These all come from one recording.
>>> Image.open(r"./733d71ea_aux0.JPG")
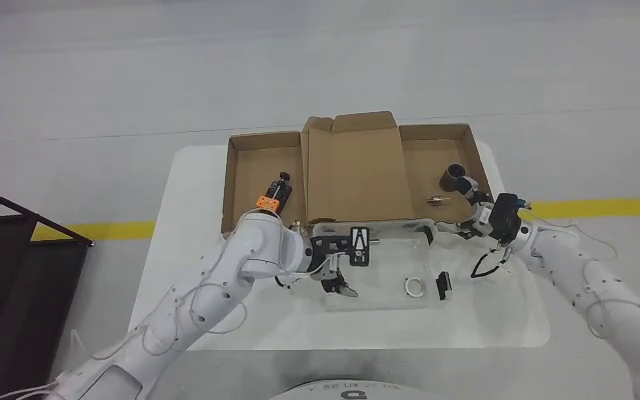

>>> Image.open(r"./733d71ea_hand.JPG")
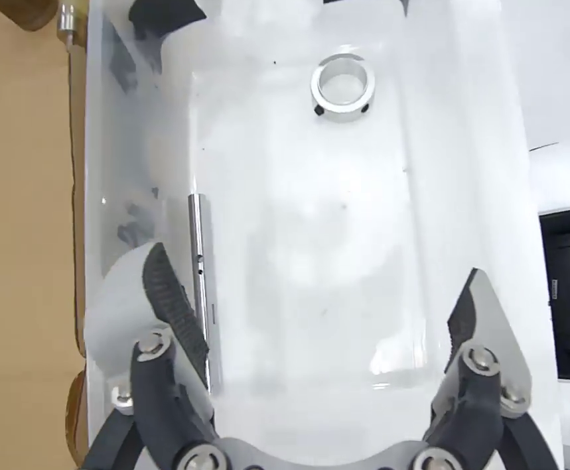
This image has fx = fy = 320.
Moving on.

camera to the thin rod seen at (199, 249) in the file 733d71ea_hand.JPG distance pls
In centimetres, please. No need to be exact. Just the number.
25

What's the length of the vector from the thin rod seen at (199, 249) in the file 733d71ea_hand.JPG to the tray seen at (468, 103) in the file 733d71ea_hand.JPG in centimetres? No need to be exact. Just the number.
24

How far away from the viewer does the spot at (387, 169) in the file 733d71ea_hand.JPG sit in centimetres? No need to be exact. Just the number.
24

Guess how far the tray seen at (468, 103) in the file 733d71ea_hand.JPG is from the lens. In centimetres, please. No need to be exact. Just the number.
24

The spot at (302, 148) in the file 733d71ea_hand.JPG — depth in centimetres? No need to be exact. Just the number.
26

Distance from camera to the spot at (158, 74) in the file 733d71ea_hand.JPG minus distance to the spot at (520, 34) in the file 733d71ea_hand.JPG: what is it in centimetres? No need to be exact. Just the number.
-66

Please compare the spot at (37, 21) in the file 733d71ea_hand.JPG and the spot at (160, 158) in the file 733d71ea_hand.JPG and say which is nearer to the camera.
spot at (160, 158) in the file 733d71ea_hand.JPG

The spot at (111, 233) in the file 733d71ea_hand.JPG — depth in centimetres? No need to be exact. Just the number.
18

